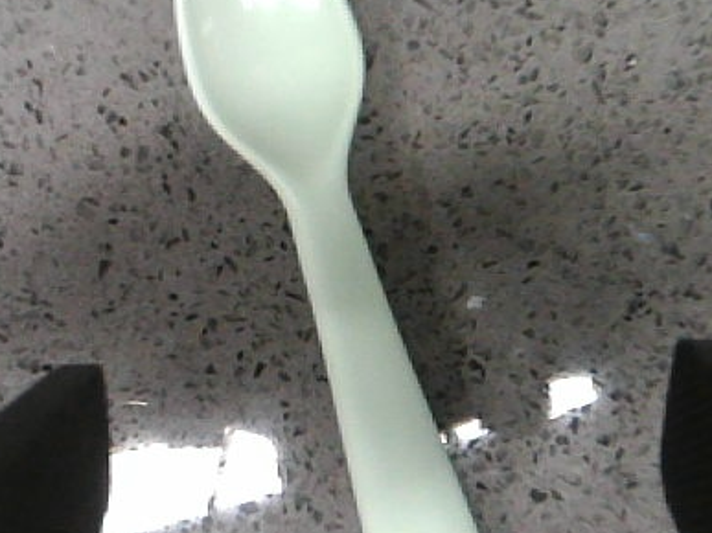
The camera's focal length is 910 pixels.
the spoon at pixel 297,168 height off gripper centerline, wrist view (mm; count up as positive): +12
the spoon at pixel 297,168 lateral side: left
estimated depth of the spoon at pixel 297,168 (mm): 173
